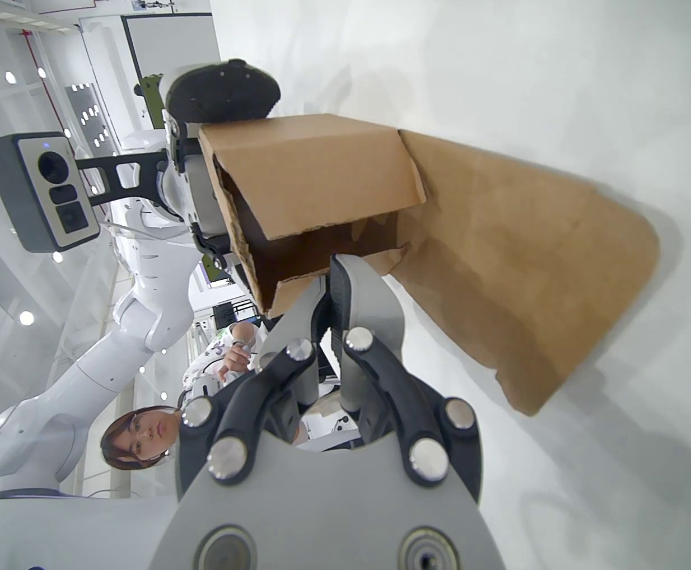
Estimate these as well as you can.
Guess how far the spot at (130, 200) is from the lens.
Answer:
About 27.2 cm.
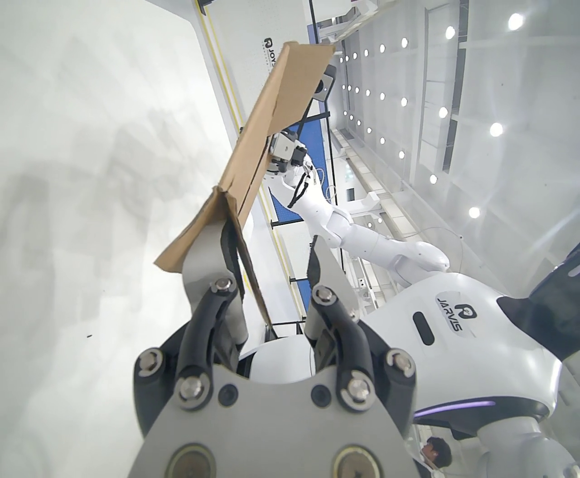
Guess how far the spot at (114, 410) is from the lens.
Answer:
About 19.5 cm.
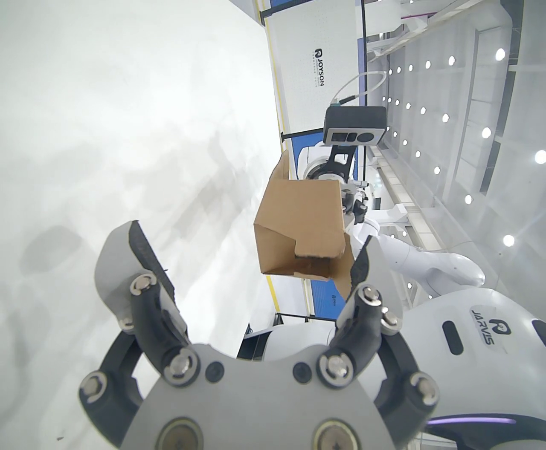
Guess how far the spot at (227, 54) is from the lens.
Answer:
About 35.3 cm.
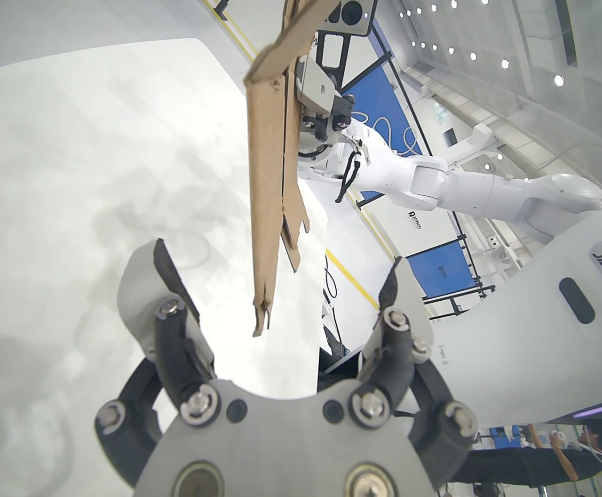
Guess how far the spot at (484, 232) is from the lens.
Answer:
About 392.8 cm.
